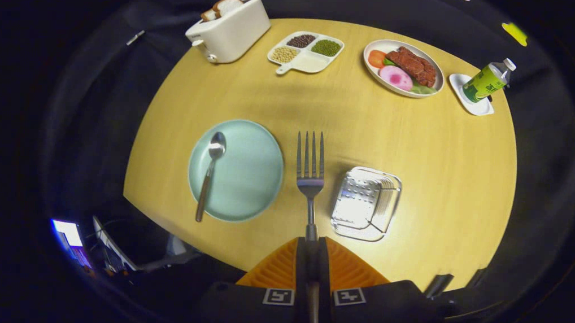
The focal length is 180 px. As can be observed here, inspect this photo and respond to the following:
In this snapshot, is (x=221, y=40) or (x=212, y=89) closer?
(x=221, y=40)

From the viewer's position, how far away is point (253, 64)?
15.97 inches

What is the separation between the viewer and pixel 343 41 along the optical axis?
36.6 cm

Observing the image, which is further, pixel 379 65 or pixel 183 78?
pixel 183 78

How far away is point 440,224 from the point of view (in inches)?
9.35

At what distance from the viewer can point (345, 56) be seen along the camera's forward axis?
1.161 ft

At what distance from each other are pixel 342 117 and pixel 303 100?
91 mm

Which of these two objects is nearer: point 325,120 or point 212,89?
point 325,120

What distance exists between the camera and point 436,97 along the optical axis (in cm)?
28.1

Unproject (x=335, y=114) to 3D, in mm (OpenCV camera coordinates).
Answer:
(90, -103, 329)

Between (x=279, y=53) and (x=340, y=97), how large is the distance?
0.701ft

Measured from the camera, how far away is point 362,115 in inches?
12.44

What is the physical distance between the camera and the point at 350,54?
35.2 cm

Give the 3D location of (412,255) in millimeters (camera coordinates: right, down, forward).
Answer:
(229, 211, 240)

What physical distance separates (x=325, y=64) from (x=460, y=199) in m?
0.45

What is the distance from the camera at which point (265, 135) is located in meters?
0.34

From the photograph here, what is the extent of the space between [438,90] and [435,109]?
5.3cm
